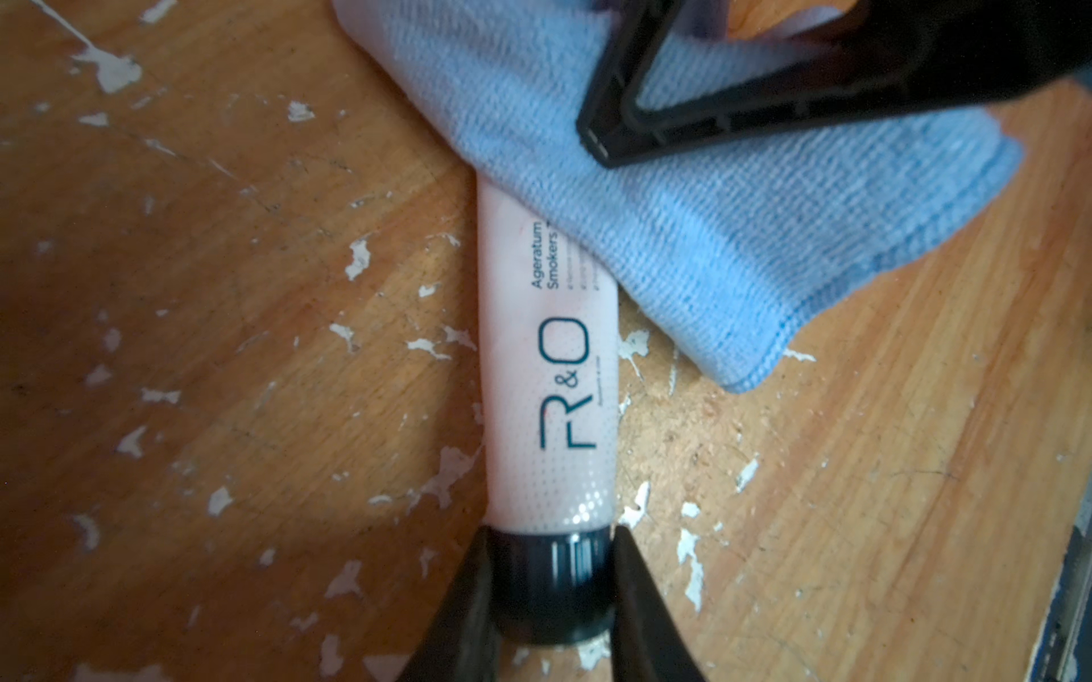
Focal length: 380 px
In a coordinate system for this image where y increases upward, would the tube located at [547, 292] get a lower y value than the black cap located at [551, 572]?
no

For someone facing the lens head-on, which arm, right or left, would have to reach across their body to touch the cloth located at [737, 235]?
right

